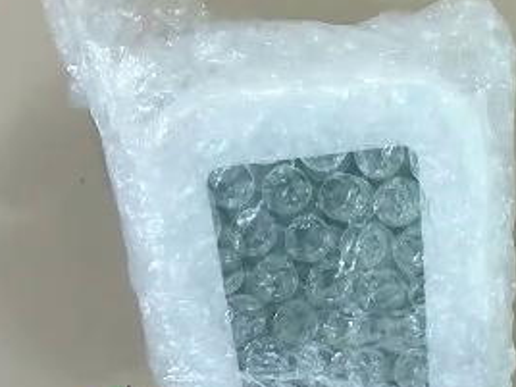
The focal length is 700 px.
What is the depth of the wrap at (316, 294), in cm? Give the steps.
True size ≈ 7.9 cm
Opposite edges: (135, 294), (513, 294)
Size in the image = 513 − 135 = 378 px
Depth = focal length × true size / size in the image = 700 × 7.9 / 378 = 14.6 cm
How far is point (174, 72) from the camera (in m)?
0.127
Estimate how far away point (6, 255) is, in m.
0.191
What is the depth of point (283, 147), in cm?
13.0
